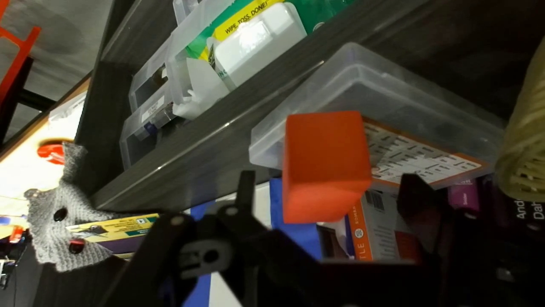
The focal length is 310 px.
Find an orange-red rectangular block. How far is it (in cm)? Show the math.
Location: (326, 175)
Opposite edges: (283, 169), (369, 165)
Size in pixels = sqrt((369 - 283)**2 + (169 - 165)**2) = 86 px
Physical size ~ 3.9 cm
Depth = focal length * physical size / size in pixels = 310 * 3.9 / 86 = 14.1 cm
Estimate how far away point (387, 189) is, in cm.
27.4
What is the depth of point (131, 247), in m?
0.44
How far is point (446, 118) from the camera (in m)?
0.17
